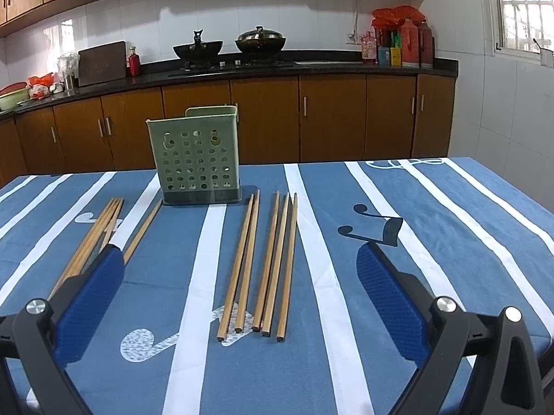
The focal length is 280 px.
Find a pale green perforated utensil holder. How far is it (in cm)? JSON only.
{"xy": [195, 148], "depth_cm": 40.5}
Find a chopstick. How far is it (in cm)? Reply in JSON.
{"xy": [294, 210], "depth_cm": 39.9}
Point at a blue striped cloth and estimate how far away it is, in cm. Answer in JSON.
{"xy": [248, 398], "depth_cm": 16.0}
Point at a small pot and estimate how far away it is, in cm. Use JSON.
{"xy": [256, 42], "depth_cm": 155.4}
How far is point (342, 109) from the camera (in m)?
1.53
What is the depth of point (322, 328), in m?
0.22
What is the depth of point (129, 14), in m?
1.76
